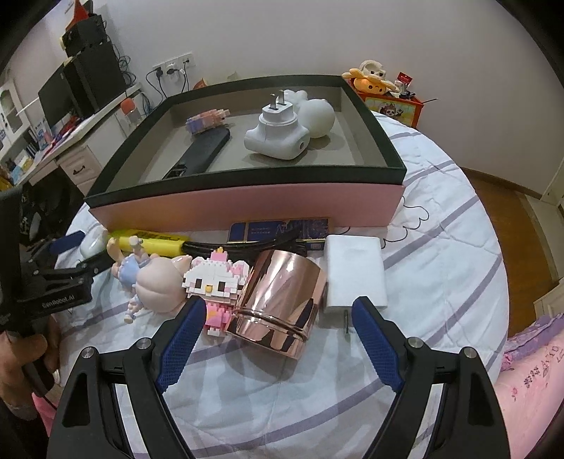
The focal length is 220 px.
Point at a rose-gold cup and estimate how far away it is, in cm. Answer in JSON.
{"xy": [277, 306], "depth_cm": 10.5}
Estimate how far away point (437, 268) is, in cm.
13.9
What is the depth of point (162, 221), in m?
0.171
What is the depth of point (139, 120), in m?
0.797
